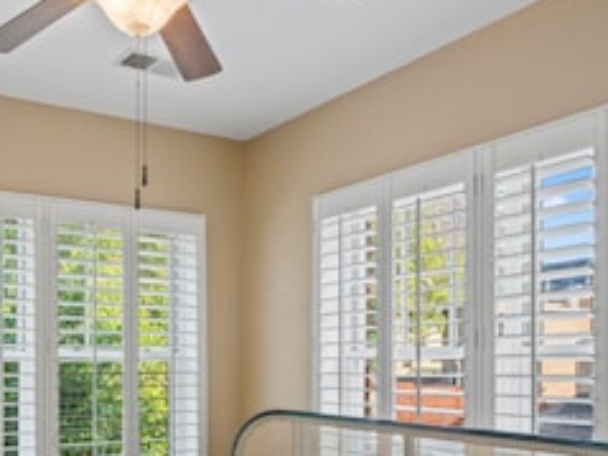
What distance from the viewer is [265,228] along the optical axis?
173 inches

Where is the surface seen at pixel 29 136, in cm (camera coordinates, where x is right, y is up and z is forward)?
(-144, 49, 370)

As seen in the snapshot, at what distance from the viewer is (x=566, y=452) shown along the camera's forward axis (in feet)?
8.68

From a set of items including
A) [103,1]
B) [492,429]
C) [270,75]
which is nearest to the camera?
[103,1]

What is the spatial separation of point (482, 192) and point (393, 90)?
76cm

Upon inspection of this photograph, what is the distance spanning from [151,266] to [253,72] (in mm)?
1187

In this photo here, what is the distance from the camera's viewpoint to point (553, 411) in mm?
2919

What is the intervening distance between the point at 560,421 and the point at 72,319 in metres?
2.29

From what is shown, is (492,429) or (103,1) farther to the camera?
(492,429)

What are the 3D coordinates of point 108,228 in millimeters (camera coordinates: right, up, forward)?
(-1080, 6, 3897)

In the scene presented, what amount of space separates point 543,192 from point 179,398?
214cm

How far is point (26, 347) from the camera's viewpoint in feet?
11.4

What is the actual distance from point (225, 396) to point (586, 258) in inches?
85.9

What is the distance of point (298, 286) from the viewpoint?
411cm

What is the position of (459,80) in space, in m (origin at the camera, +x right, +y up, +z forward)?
(0.61, 0.59, 3.48)

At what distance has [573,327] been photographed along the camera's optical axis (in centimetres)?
291

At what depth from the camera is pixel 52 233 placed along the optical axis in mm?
3657

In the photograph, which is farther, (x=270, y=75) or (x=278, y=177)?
(x=278, y=177)

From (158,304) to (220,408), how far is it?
76 centimetres

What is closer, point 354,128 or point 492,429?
point 492,429

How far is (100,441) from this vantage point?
3663 millimetres

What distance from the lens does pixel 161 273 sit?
13.4 feet

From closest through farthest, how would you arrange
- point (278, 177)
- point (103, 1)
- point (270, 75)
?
1. point (103, 1)
2. point (270, 75)
3. point (278, 177)
